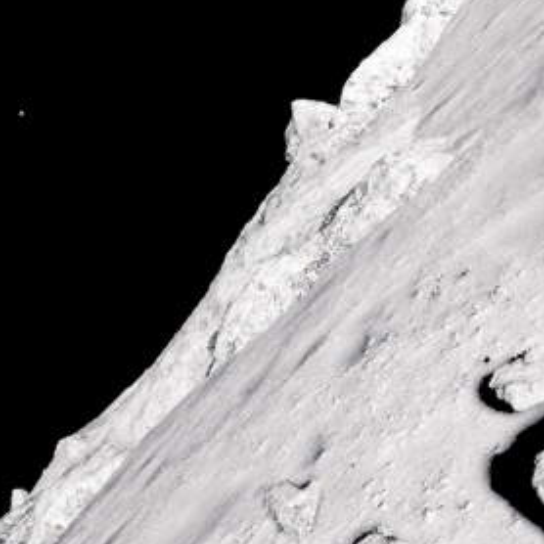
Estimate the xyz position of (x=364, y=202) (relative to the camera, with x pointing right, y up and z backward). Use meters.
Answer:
(1.52, 1.16, -10.52)

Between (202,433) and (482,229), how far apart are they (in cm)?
463

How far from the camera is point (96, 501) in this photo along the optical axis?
1031 centimetres

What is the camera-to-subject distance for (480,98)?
11476 mm

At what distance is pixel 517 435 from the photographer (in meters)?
4.30

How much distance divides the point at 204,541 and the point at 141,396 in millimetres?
8152

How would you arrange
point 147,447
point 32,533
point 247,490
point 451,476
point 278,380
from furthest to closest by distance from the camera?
point 32,533 > point 147,447 > point 278,380 > point 247,490 > point 451,476

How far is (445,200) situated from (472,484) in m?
4.92

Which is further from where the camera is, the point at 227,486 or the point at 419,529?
the point at 227,486

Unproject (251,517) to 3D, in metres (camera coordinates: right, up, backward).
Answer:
(-0.20, -2.24, -5.73)

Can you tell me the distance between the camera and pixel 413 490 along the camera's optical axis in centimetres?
454

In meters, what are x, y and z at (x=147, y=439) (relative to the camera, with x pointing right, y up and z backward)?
(-2.35, -3.12, -11.61)

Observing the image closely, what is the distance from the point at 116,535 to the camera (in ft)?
27.1

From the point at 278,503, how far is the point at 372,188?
21.4ft

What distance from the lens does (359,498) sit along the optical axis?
4.87 m

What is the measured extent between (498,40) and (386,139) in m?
3.45

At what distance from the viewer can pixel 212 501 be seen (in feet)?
21.6

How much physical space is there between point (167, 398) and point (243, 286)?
2835 millimetres

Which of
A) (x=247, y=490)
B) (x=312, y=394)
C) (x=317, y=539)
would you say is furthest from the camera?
(x=312, y=394)

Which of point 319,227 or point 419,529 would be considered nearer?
point 419,529

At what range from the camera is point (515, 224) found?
6585 mm

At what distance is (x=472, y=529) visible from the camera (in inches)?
155

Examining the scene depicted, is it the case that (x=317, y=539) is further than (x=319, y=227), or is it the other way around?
(x=319, y=227)
